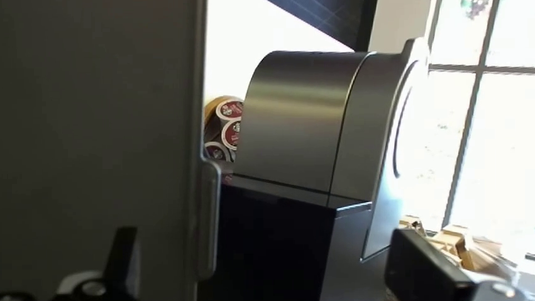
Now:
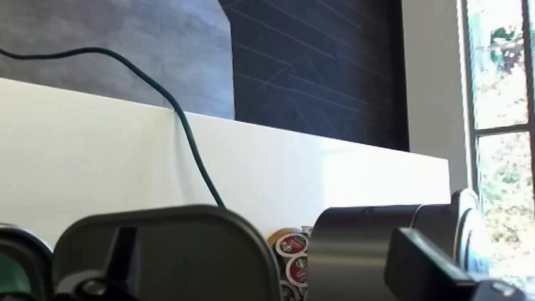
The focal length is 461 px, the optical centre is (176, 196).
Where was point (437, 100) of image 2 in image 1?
[400, 33]
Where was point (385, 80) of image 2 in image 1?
[357, 2]
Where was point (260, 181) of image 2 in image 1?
[212, 41]
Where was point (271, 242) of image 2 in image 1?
[211, 107]
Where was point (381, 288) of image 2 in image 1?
[311, 130]
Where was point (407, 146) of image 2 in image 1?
hidden
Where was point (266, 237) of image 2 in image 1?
[207, 102]
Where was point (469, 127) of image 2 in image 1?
hidden
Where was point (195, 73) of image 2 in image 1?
out of view
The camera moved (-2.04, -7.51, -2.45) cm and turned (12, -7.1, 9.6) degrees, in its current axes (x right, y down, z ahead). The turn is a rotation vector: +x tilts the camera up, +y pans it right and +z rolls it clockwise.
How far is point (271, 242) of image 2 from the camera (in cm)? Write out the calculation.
Same point in image 1: (211, 107)
Lens distortion: small
With the camera's turn undone = (211, 107) rotated by (-12, 7.1, -9.6) degrees = (261, 194)
Disparity in y = 194 - 242 = -48 px
Pixels from centre = 194 - 196 = -2 px
Depth = (focal length × move down - pixels from centre × move ahead) / disparity = (461 × (-7.51) - (-2) × (-2.45)) / (-48) = (-3462.11 - 4.9) / (-48) = -3467.01 / (-48) = 72.2 cm
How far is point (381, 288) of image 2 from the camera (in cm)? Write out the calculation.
Same point in image 1: (311, 130)
Lens distortion: small
With the camera's turn undone = (311, 130) rotated by (-12, 7.1, -9.6) degrees = (368, 199)
Disparity in y = 199 - 288 = -89 px
Pixels from centre = 199 - 196 = 3 px
Depth = (focal length × move down - pixels from centre × move ahead) / disparity = (461 × (-7.51) - 3 × (-2.45)) / (-89) = (-3462.11 - (-7.35)) / (-89) = -3454.76 / (-89) = 38.8 cm
